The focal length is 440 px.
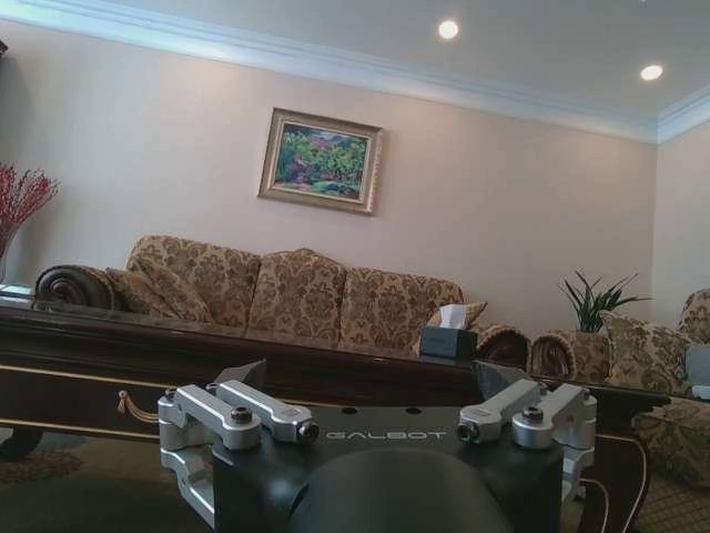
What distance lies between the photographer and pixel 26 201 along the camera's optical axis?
2.599 metres

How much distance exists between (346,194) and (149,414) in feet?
7.639

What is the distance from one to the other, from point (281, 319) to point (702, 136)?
306.0cm

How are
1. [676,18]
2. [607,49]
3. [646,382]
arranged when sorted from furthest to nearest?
[607,49] > [676,18] > [646,382]

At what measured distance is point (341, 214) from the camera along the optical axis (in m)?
2.919

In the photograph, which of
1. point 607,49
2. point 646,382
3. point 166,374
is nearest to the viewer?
point 166,374

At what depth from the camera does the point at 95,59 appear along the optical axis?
2.847m

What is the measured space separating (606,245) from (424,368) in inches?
114.05

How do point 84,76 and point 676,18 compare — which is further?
point 84,76

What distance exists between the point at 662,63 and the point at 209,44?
2.968 metres

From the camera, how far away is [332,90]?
3.030m

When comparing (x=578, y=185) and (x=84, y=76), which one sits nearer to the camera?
(x=84, y=76)

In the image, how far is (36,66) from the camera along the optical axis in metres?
2.789

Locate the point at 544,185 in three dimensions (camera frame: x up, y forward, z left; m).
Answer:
(0.600, 3.121, -1.402)

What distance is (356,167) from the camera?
296.9 cm

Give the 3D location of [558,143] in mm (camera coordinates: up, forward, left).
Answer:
(925, 3183, -1539)

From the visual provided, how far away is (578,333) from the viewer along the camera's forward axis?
179.7 centimetres

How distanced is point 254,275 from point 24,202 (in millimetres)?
1475

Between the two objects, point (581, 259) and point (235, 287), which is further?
point (581, 259)

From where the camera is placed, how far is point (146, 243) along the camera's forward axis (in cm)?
248.8

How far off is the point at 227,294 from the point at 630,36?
2794 millimetres

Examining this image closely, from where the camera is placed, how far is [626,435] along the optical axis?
861 millimetres

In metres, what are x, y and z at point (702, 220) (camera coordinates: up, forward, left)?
(0.318, 2.809, -2.308)
